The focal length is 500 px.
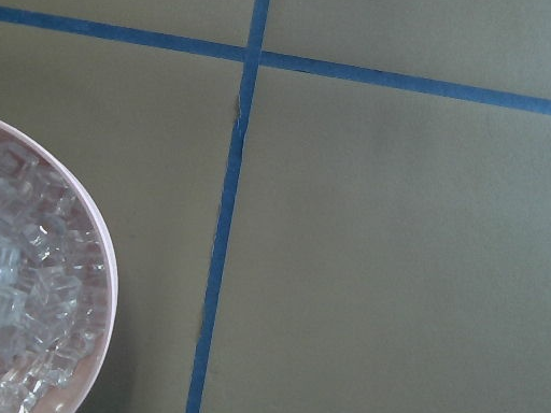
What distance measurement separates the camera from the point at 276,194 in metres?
0.356

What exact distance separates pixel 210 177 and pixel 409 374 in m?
0.203

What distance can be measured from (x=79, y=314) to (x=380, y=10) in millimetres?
287

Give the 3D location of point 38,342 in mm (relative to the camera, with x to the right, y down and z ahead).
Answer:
(-146, 84, 297)

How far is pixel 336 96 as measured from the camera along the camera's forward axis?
356 millimetres

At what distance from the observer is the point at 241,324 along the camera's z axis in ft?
1.172

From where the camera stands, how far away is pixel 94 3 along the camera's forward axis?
0.345 m

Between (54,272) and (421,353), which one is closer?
(54,272)

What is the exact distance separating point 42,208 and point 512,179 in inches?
12.52

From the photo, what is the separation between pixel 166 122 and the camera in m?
0.350

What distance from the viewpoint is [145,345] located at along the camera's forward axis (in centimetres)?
35.4

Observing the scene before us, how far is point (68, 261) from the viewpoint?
29.6 centimetres

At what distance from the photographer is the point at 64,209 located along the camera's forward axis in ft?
0.959

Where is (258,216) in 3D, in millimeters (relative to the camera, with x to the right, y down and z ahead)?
(-12, 7, 356)

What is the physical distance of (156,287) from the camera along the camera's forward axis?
0.353m

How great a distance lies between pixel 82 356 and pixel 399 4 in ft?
1.043

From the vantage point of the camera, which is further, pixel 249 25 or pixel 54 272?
pixel 249 25

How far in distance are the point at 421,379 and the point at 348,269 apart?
0.319 feet

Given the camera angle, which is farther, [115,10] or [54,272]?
[115,10]

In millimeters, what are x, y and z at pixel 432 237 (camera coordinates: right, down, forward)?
(112, 22, 363)

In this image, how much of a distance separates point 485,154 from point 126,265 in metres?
0.269
